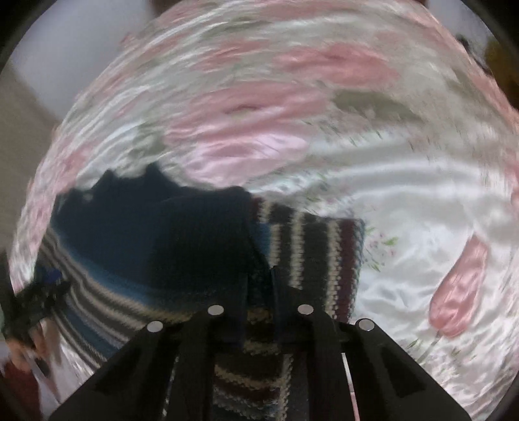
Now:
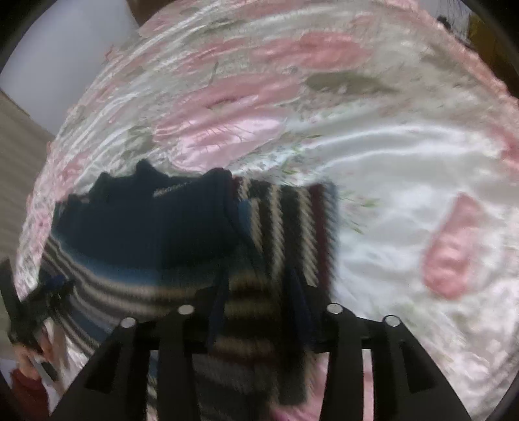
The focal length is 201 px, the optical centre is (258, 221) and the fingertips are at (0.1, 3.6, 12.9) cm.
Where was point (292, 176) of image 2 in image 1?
[315, 204]
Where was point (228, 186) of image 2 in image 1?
[247, 206]
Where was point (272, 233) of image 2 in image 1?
[290, 261]
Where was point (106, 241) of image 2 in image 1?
[108, 246]
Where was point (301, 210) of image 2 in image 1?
[328, 244]
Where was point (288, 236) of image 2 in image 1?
[309, 267]
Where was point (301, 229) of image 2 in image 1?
[326, 264]
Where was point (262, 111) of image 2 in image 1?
[286, 126]
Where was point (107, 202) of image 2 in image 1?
[111, 202]
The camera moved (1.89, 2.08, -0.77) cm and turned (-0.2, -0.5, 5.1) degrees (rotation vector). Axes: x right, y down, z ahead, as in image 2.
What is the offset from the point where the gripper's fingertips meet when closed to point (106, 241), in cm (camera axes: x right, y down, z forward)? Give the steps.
In image 1: (108, 246)
Lens distortion: too large to triangulate
Depth by eye ≈ 20.5 cm
Right of the camera ≈ -19.9 cm
Down from the camera ≈ 2.7 cm
Offset = (right, down, depth) - fingertips = (-19.9, 2.7, 20.5) - (0.1, 3.6, 12.9) = (-20.0, -0.9, 7.6) cm
Is that point where the fingertips would close? no
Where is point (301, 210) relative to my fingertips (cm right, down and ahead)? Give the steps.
In image 1: (328, 244)
Lens distortion: small
With the camera's turn undone = (328, 244) rotated by (0.2, 0.5, -5.1) degrees = (332, 237)
Shift in x = 332 - 301 = 31 px
Pixels from centre = 332 - 258 = 74 px
Depth = (focal length · move right - pixels from centre · move ahead) / shift = (201 · 1.89 - 74 · (-0.77)) / 31 = (379.89 - (-56.98)) / 31 = 436.87 / 31 = 14.1 cm
Right of the camera = (x - centre x) · depth / focal length = (301 - 258) · 14.1 / 201 = 3.0 cm
Down from the camera = (y - centre y) · depth / focal length = (210 - 221) · 14.1 / 201 = -0.8 cm
Offset = (right, down, depth) - fingertips = (3.0, -0.8, 14.1) - (0.1, 3.6, 12.9) = (2.9, -4.4, 1.2) cm
Is that point where the fingertips would close? no
